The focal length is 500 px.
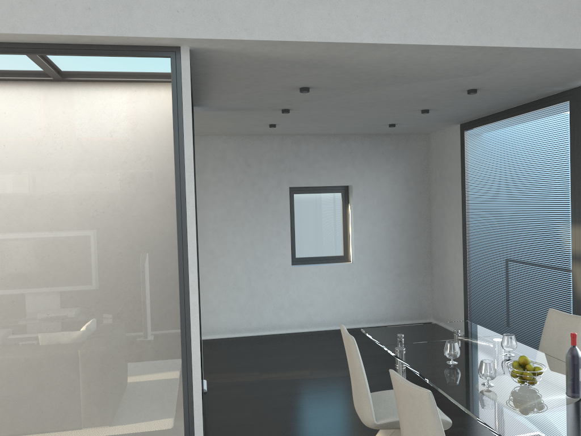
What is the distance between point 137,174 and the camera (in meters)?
2.91

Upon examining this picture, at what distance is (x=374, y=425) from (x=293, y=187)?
4.43 m

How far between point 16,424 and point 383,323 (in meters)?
5.20

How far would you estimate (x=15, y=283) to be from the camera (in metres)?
2.81

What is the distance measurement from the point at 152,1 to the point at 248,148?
401 cm

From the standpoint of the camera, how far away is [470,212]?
6.17 meters

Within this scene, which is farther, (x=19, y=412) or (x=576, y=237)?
(x=576, y=237)

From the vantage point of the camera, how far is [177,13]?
2.78 m

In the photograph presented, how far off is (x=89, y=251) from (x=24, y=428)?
1059 mm

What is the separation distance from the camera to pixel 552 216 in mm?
4712

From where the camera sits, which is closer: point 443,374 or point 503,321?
point 443,374

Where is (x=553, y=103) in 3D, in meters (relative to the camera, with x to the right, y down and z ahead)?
(2.43, -1.06, 4.65)

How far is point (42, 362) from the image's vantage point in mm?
2844

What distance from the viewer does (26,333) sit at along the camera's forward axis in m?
2.83

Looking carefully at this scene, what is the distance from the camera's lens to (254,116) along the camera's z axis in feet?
17.5

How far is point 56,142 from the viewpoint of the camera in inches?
111

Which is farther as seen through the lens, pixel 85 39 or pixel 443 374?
pixel 443 374

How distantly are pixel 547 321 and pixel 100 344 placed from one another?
299 cm

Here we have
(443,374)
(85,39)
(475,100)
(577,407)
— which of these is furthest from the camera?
(475,100)

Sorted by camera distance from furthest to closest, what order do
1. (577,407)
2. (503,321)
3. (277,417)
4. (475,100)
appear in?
1. (503,321)
2. (475,100)
3. (277,417)
4. (577,407)

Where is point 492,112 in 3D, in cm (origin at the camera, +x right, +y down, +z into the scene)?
(221, -116, 551)

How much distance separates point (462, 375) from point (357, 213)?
424cm

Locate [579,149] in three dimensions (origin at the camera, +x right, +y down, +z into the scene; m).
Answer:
(2.50, -0.59, 4.36)
